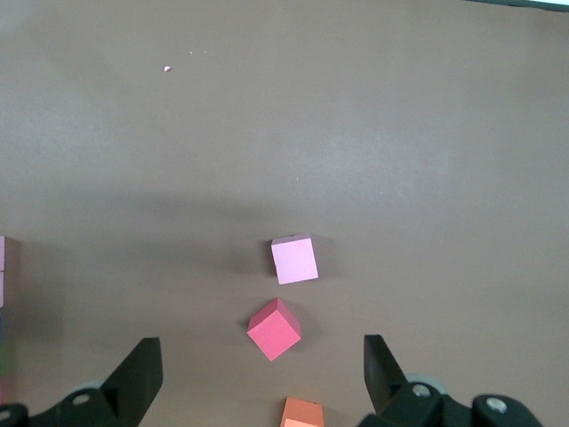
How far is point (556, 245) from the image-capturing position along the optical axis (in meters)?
0.551

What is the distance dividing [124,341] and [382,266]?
45.7cm

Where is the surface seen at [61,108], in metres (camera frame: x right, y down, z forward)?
(-0.365, -0.173, 0.553)

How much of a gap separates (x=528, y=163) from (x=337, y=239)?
1.068ft

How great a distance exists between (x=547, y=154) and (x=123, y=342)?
764 millimetres

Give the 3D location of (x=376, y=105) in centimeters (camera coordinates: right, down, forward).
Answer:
(14.1, -17.2, 53.9)

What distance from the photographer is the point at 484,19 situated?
0.521 m

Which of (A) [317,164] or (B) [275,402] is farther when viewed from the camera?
(B) [275,402]

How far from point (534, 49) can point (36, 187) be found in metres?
0.826

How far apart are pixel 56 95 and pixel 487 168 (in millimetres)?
702

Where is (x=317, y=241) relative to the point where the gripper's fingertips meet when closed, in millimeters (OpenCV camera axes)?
(62, -16, 398)

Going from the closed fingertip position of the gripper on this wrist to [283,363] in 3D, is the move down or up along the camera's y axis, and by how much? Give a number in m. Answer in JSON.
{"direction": "down", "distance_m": 0.193}

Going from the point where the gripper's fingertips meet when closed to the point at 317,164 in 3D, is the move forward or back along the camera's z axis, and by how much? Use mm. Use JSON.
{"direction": "forward", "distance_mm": 387}

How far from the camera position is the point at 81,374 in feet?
1.960

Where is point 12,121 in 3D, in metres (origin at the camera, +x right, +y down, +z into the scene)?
(-0.449, -0.153, 0.557)

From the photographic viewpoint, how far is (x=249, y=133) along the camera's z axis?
21.61 inches

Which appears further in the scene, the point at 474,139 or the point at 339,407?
the point at 339,407

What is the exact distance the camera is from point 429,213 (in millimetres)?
553

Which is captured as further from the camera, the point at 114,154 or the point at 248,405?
the point at 248,405

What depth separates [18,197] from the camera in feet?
1.870

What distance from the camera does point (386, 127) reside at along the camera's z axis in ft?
1.777

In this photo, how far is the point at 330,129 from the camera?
21.44 inches

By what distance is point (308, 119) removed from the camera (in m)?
0.544

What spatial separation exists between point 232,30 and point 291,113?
6.17 inches

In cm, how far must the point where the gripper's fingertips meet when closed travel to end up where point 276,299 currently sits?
40.8
